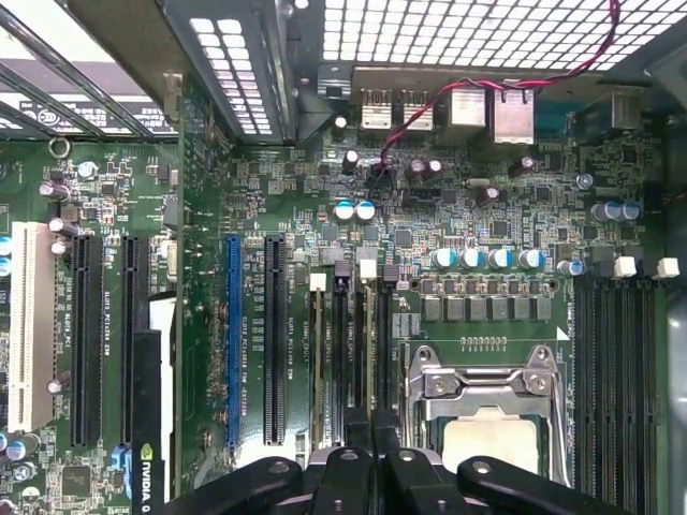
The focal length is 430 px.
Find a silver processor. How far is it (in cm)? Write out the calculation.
Location: (488, 440)
Edge pixels: (444, 439), (536, 440)
Size in pixels = sqrt((536 - 444)^2 + (440 - 439)^2) = 92 px
Physical size ≈ 4.2 cm
Distance = focal length * physical size / size in pixels = 430 * 4.2 / 92 = 19.6 cm
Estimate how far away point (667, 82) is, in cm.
15.5
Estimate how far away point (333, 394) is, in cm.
19.0
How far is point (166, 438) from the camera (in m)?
0.12
